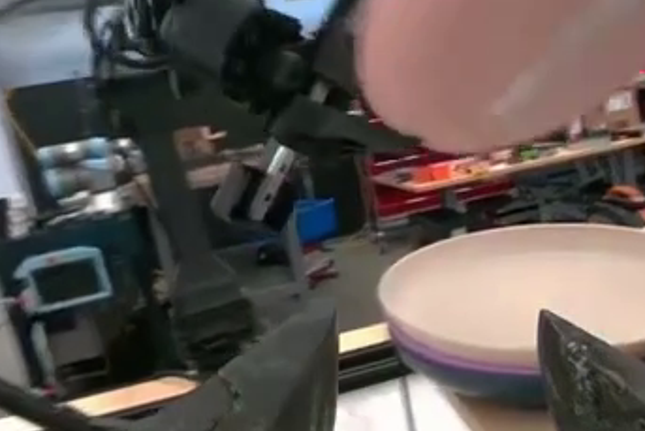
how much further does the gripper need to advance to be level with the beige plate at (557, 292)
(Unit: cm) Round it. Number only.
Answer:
29
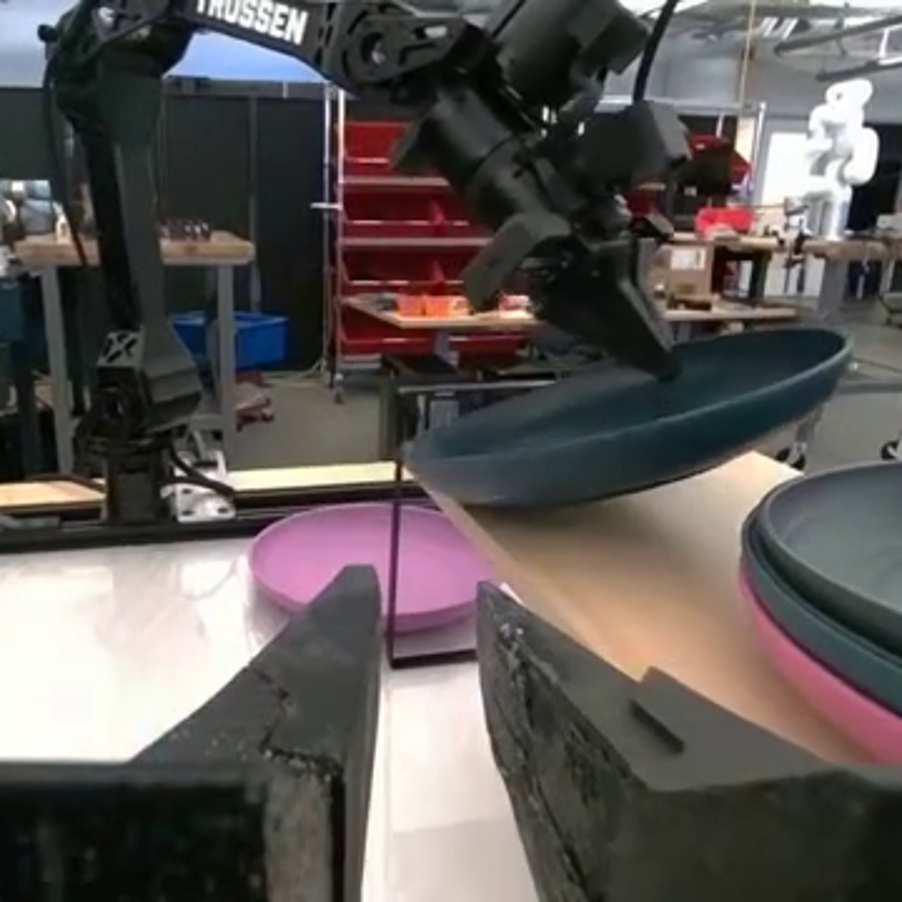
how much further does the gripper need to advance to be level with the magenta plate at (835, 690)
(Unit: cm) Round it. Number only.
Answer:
6
